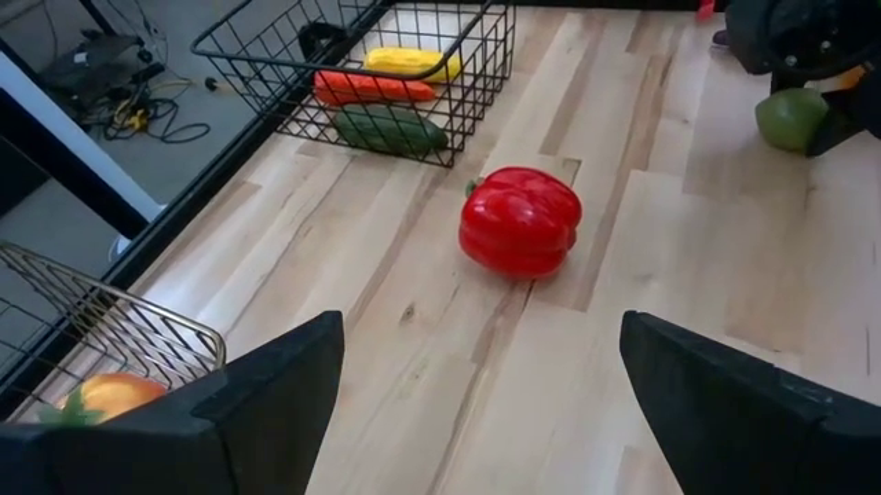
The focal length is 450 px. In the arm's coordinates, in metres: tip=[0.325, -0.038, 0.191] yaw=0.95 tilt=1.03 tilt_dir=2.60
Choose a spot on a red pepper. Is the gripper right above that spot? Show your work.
Red pepper: pixel (521, 222)
Spot straight below the gripper: (509, 491)
Error right in the picture ≈ 0.023 m
Error up in the picture ≈ 0.153 m
Picture right, in the arm's axes = (cos(yaw), sin(yaw)) = (cos(0.95), sin(0.95)) = (0.582, 0.813)
Picture up, in the arm's axes = (-sin(yaw), cos(yaw)) = (-0.813, 0.582)
Move = error right * picture right + error up * picture up = 0.023 * (0.582, 0.813) + 0.153 * (-0.813, 0.582) = (-0.111, 0.108) m
New position = tip + move = (0.325, -0.038) + (-0.111, 0.108) = (0.214, 0.070) m
Length of the move = sqrt((-0.111)^2 + 0.108^2) = 0.155 m
Lined up (within 0.02 m)? 0.155 >= 0.02, so no
